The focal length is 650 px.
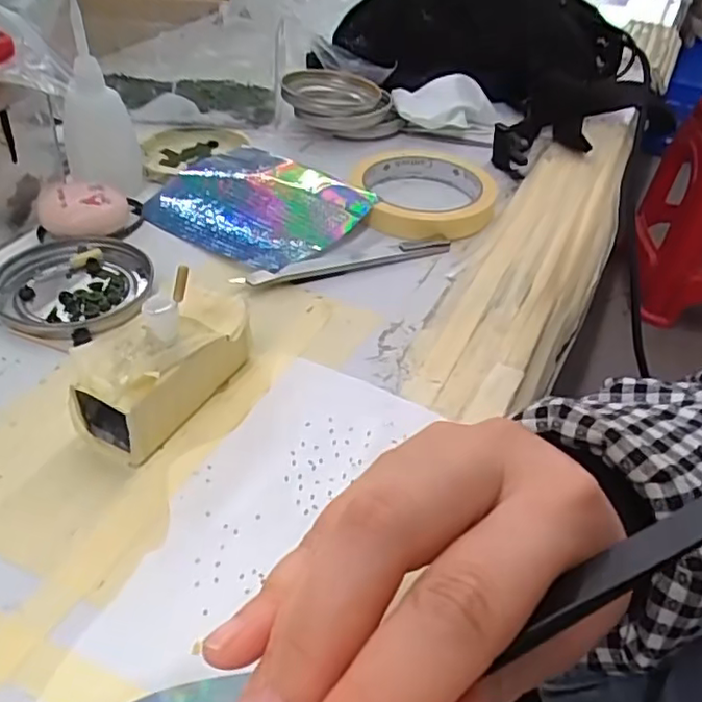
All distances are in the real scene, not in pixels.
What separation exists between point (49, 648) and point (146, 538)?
0.045 metres

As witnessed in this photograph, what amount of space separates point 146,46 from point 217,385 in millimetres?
413

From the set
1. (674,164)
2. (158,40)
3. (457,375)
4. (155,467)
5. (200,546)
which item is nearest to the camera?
(200,546)

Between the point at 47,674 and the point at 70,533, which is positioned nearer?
the point at 47,674

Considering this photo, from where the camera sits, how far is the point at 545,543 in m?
0.135

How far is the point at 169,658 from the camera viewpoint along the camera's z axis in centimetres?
20.6

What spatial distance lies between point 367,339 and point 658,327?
1562 millimetres

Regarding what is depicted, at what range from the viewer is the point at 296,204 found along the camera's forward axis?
1.350ft

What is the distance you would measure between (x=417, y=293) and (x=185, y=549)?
194 mm

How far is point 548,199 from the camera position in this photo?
445mm

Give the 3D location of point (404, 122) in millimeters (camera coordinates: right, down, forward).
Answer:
(43, -183, 525)

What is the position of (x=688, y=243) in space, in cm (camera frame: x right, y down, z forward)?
(81.6, -26.0, 158.1)

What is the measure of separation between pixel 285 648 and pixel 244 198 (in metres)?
0.334

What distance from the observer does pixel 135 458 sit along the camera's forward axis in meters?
0.262

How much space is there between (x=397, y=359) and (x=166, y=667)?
0.171m

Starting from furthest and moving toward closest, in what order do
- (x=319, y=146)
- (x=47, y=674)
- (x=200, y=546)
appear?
1. (x=319, y=146)
2. (x=200, y=546)
3. (x=47, y=674)

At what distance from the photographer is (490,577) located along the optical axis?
127mm

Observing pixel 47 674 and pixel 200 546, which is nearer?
pixel 47 674

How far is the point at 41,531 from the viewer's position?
24.0 centimetres

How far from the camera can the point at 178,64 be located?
1.927ft

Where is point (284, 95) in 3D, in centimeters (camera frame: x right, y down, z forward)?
(-5.1, -19.6, 50.1)

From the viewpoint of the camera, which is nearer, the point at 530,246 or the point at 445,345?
the point at 445,345

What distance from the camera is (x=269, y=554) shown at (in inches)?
9.34
